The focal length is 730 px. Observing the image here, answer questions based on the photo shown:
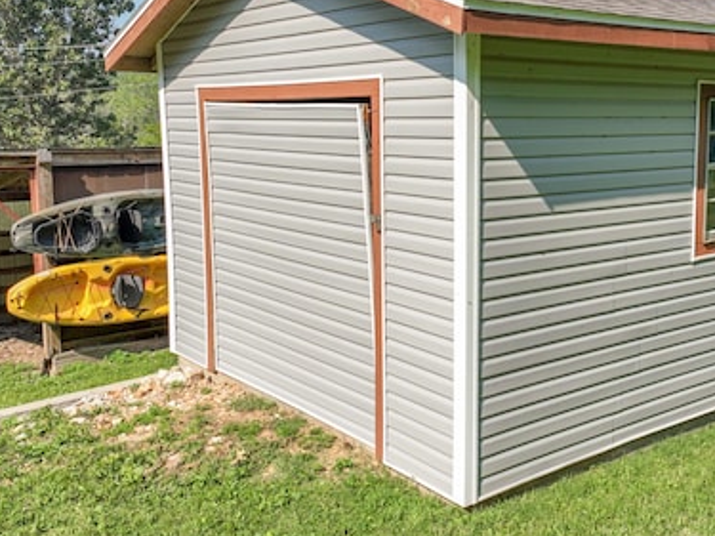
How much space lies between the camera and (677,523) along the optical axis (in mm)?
3661

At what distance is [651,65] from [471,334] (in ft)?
6.50

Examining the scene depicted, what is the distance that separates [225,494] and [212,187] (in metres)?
2.59

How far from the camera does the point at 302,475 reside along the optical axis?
4454 millimetres

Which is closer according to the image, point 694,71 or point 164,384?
point 694,71

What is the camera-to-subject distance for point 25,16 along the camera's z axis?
28.5m

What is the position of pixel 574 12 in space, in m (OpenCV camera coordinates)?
(1.08, -1.27, 3.47)

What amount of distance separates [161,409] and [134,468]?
96 centimetres

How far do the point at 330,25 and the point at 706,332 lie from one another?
124 inches

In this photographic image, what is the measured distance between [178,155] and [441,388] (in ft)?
11.7

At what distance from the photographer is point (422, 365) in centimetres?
405

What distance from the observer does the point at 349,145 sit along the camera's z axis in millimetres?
4350

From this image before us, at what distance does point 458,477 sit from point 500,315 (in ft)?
2.84

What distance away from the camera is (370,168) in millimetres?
4254

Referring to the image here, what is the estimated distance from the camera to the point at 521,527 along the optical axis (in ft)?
12.2

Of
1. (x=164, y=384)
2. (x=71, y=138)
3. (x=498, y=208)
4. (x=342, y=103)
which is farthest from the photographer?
(x=71, y=138)

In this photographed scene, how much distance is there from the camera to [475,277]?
3.67 m

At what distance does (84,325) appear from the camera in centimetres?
824

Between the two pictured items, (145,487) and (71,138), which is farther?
(71,138)

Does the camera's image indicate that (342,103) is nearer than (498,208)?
No

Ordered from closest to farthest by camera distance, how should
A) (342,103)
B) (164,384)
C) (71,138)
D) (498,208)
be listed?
(498,208) → (342,103) → (164,384) → (71,138)

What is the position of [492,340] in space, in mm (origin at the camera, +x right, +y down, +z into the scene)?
(707, 375, 3790)

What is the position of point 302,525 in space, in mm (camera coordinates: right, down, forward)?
(-269, 1309, 3904)
